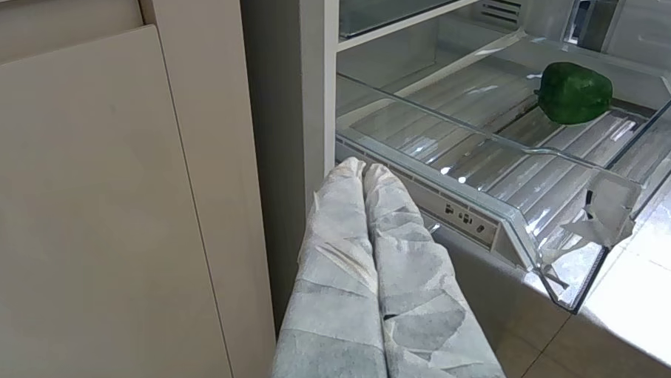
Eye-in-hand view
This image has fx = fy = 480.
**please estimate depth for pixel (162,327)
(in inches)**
Approximately 17.1 in.

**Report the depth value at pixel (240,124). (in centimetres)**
I'd say 38.6 cm.

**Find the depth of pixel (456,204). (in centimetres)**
About 46.5 cm from the camera.

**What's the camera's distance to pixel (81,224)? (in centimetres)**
About 34.1 cm.

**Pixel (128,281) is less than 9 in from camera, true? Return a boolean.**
False

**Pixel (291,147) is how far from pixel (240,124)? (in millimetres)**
About 80 mm, straight-line.

